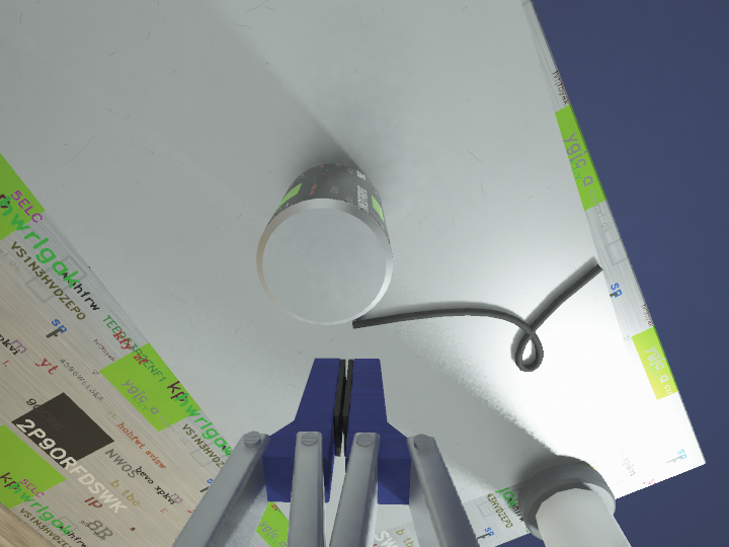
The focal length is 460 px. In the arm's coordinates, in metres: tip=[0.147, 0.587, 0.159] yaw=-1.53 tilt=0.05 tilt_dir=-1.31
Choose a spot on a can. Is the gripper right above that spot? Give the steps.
Can: at (326, 247)
Going straight down, the gripper lands at: (350, 274)
Error right in the image ~ -0.011 m
Error up in the image ~ 0.015 m
Image right, in the arm's axes = (cos(yaw), sin(yaw)) = (cos(-1.53), sin(-1.53)) = (0.041, -0.999)
Image up, in the arm's axes = (-sin(yaw), cos(yaw)) = (0.999, 0.041)
Move = error right * image right + error up * image up = -0.011 * (0.041, -0.999) + 0.015 * (0.999, 0.041) = (0.015, 0.012) m
Target = tip + move = (0.147, 0.587) + (0.015, 0.012) = (0.162, 0.599) m
Length of the move = sqrt(0.015**2 + 0.012**2) = 0.019 m
Lined up (within 0.02 m)? 0.019 < 0.02, so yes
